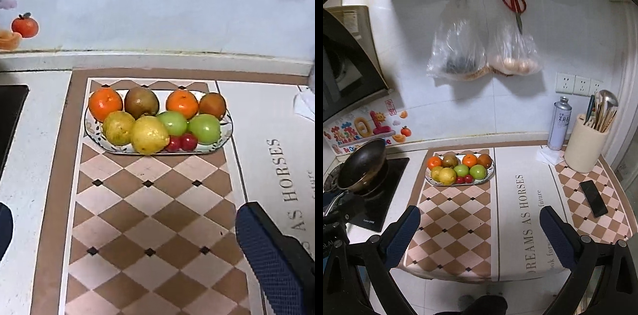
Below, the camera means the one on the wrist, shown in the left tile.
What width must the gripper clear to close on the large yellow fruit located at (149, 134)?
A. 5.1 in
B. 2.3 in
B.
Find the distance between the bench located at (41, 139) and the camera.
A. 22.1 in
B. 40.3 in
A.
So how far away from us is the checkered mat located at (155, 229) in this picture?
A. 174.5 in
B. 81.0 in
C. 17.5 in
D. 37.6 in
C.
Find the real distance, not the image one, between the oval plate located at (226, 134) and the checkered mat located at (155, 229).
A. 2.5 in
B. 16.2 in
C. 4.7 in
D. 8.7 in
D.
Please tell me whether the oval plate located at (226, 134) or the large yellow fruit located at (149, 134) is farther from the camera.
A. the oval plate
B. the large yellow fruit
A.
